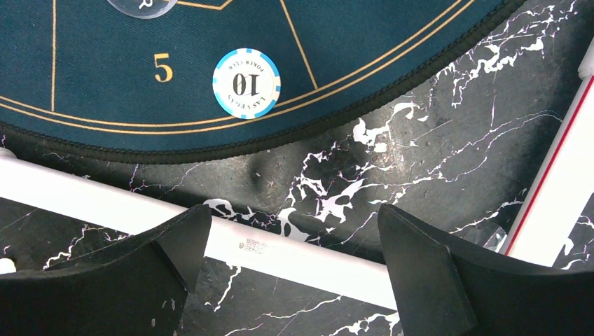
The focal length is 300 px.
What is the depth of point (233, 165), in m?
0.199
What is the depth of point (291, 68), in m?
0.176
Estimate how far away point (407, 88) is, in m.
0.177
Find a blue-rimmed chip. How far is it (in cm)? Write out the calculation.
Location: (246, 77)
Edges: (246, 48), (246, 118)
Size in pixels = 118 - 48 = 70 px
Actual size ~ 4.0 cm
Depth = focal length * actual size / size in pixels = 300 * 4.0 / 70 = 17.1 cm
